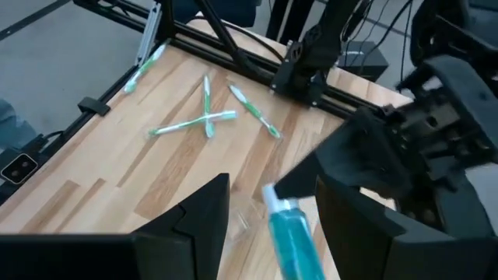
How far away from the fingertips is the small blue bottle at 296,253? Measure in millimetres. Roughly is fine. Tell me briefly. 72 mm from the fingertips.
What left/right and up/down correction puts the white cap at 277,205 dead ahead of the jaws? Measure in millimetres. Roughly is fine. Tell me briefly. Shift it 8 mm right and 43 mm down.
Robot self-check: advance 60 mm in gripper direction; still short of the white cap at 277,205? No.
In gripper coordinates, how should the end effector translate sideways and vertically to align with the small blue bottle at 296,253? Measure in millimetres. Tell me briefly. You'd move 19 mm right and 65 mm down.
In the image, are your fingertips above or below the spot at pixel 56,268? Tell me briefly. In the image, the fingertips are above the spot at pixel 56,268.
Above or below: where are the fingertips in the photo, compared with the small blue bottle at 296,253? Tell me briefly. In the photo, the fingertips are above the small blue bottle at 296,253.
